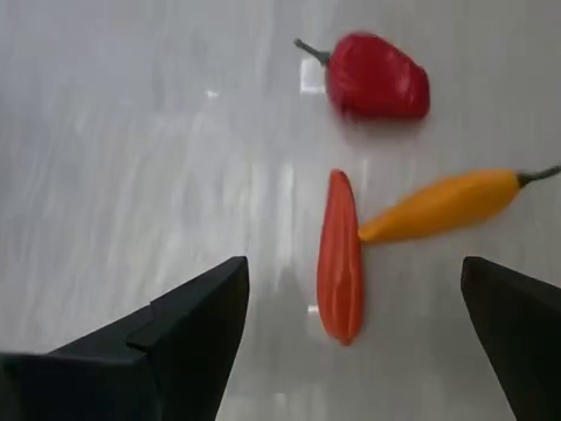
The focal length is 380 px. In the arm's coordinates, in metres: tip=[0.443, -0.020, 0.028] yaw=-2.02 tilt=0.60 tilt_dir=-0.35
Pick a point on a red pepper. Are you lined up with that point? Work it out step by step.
Red pepper: at (379, 77)
Spot straight below the gripper: (357, 284)
Offset right in the image ≈ 0.009 m
Offset up in the image ≈ 0.065 m
Image right, in the arm's axes = (cos(yaw), sin(yaw)) = (cos(-2.02), sin(-2.02)) = (-0.434, -0.901)
Image up, in the arm's axes = (-sin(yaw), cos(yaw)) = (0.901, -0.434)
Move = offset right × image right + offset up × image up = 0.009 × (-0.434, -0.901) + 0.065 × (0.901, -0.434) = (0.055, -0.036) m
Target = tip + move = (0.443, -0.020) + (0.055, -0.036) = (0.498, -0.056) m
Length of the move = √(0.055² + (-0.036)²) = 0.066 m
Lined up (within 0.02 m)? 0.066 ≥ 0.02, so no
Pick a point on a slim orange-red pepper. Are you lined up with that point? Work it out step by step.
Slim orange-red pepper: at (340, 260)
Spot straight below the gripper: (357, 284)
Offset right in the image ≈ -0.006 m
Offset up in the image ≈ 0.007 m
Image right, in the arm's axes = (cos(yaw), sin(yaw)) = (cos(-2.02), sin(-2.02)) = (-0.434, -0.901)
Image up, in the arm's axes = (-sin(yaw), cos(yaw)) = (0.901, -0.434)
Move = offset right × image right + offset up × image up = -0.006 × (-0.434, -0.901) + 0.007 × (0.901, -0.434) = (0.009, 0.002) m
Target = tip + move = (0.443, -0.020) + (0.009, 0.002) = (0.452, -0.018) m
Length of the move = √(0.009² + 0.002²) = 0.009 m
Lined up (within 0.02 m)? 0.009 < 0.02, so yes
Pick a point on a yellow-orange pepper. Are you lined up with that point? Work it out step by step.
Yellow-orange pepper: at (449, 207)
Spot straight below the gripper: (357, 284)
Offset right in the image ≈ 0.030 m
Offset up in the image ≈ 0.023 m
Image right, in the arm's axes = (cos(yaw), sin(yaw)) = (cos(-2.02), sin(-2.02)) = (-0.434, -0.901)
Image up, in the arm's axes = (-sin(yaw), cos(yaw)) = (0.901, -0.434)
Move = offset right × image right + offset up × image up = 0.030 × (-0.434, -0.901) + 0.023 × (0.901, -0.434) = (0.008, -0.037) m
Target = tip + move = (0.443, -0.020) + (0.008, -0.037) = (0.451, -0.057) m
Length of the move = √(0.008² + (-0.037)²) = 0.038 m
Lined up (within 0.02 m)? 0.038 ≥ 0.02, so no
